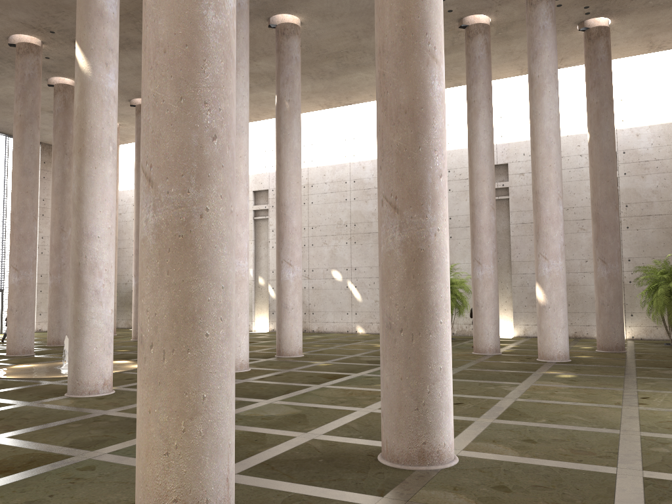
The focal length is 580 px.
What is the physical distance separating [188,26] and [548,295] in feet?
43.5

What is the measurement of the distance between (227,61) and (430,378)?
3740mm

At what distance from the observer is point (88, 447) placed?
7080 mm

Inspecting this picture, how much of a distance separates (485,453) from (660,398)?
5.16 meters

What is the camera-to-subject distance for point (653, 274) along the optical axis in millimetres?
20501

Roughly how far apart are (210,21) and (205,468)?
3.61 meters

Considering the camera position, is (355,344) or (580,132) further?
(580,132)

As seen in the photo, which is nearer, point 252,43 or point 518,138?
point 252,43

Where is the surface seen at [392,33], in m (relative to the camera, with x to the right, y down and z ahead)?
(0.63, -2.45, 6.50)

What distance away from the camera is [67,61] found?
21.4m

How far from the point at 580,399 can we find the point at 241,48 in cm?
1116

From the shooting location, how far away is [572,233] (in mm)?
23469

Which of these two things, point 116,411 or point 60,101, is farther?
point 60,101

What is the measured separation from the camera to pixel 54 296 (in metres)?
22.4

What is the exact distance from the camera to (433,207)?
6.33 meters

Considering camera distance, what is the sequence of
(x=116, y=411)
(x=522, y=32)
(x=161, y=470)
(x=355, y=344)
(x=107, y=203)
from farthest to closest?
(x=355, y=344)
(x=522, y=32)
(x=107, y=203)
(x=116, y=411)
(x=161, y=470)

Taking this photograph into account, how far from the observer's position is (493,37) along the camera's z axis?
64.7ft

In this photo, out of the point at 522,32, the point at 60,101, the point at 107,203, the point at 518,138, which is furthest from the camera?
the point at 518,138

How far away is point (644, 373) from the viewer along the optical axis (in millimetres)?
13029

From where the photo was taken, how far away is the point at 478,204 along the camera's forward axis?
1788 cm

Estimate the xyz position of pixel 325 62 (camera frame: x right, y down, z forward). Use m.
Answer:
(-0.38, -7.08, 21.75)

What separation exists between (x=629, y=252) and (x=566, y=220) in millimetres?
2616

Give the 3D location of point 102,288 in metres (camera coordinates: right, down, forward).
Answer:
(-4.42, 0.69, 11.02)
